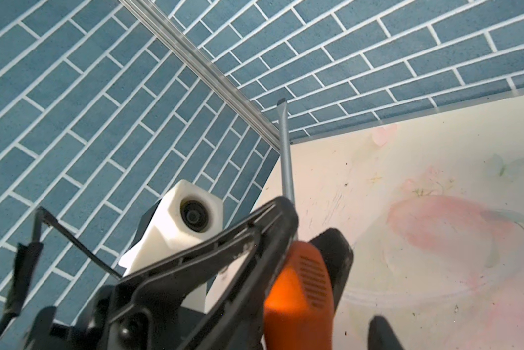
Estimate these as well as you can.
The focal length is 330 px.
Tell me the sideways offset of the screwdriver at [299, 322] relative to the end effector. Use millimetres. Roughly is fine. 2 to the left
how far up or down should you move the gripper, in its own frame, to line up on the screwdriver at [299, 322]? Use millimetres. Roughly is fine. 5 up
